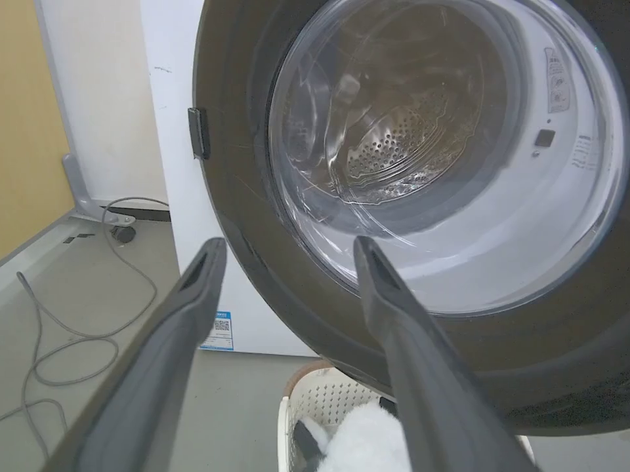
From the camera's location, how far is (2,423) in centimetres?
50.5

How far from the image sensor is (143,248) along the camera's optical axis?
950 mm

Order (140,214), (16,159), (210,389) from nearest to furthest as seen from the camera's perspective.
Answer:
(210,389)
(16,159)
(140,214)

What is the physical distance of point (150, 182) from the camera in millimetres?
1003

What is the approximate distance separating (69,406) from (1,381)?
171 mm

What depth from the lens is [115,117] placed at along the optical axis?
2.924 feet

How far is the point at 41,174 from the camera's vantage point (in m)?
0.812

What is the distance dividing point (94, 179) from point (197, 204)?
0.781 metres

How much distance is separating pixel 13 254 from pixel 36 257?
9.6cm

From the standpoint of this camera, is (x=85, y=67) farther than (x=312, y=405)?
Yes

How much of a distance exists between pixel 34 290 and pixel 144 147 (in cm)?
49.2

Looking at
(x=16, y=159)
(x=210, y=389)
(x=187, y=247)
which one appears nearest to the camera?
(x=187, y=247)

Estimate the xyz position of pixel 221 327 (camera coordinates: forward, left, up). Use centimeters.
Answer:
(59.5, 17.7, -17.2)

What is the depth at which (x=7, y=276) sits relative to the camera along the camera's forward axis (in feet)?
2.538

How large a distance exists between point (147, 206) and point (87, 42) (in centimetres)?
49.1

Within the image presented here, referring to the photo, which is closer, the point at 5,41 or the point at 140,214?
the point at 5,41

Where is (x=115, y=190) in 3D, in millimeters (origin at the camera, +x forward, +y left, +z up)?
(1016, 662, 150)

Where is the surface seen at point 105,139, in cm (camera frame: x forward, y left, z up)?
(92.6, 63.9, 29.3)

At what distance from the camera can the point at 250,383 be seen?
24.49 inches

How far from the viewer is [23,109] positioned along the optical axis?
0.734 m

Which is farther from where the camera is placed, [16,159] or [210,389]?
[16,159]

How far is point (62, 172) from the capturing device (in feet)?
2.903

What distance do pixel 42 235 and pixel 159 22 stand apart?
82.4 centimetres
